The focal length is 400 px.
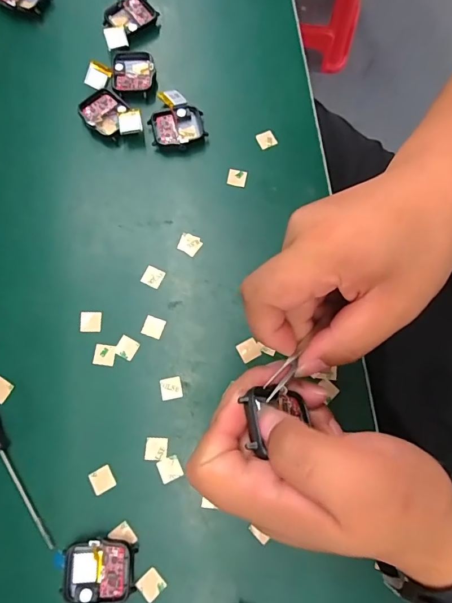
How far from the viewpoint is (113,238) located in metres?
0.34

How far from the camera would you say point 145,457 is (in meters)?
0.29

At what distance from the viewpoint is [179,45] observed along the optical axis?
0.38 metres

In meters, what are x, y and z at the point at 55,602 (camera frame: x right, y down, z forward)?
(-0.115, 0.202, 0.276)

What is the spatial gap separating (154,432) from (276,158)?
25.1 cm

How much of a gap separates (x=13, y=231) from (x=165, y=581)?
0.28 metres

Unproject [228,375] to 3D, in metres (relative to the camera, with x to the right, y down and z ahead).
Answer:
(0.002, 0.056, 0.309)

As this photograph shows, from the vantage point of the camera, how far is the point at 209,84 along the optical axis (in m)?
0.37

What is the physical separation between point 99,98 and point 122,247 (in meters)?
0.14

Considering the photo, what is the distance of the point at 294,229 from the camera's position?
0.20m

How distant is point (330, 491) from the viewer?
0.543 feet

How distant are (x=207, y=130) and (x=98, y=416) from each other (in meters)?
0.26

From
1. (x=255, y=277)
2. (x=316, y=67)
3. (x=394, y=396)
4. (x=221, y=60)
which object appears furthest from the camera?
(x=316, y=67)

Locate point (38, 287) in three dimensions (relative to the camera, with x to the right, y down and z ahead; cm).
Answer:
(-14.9, -1.2, 31.9)

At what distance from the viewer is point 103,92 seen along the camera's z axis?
0.35 meters

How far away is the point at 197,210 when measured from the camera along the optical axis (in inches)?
13.46

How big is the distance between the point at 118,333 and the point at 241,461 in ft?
0.53

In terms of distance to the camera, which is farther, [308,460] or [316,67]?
[316,67]

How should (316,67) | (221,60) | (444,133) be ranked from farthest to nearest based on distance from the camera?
(316,67), (221,60), (444,133)

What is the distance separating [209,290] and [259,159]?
12.9 centimetres

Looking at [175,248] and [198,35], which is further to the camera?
[198,35]

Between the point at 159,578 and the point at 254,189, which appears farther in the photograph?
the point at 254,189

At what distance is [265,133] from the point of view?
1.177 ft
